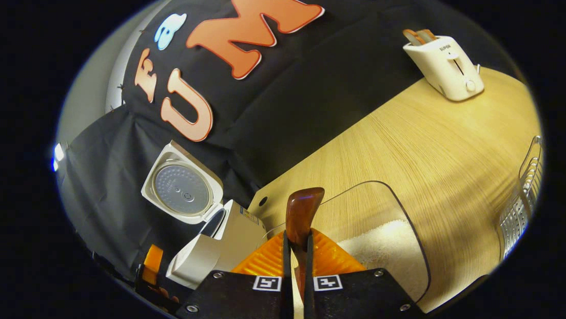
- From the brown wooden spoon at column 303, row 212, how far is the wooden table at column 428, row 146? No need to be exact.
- 30 cm
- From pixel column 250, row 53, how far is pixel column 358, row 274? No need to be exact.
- 56 cm
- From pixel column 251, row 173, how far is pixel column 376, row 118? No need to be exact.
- 61 cm
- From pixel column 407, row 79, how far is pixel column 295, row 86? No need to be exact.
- 37 cm
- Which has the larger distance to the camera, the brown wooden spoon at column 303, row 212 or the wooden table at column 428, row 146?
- the wooden table
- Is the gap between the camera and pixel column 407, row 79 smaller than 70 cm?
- yes
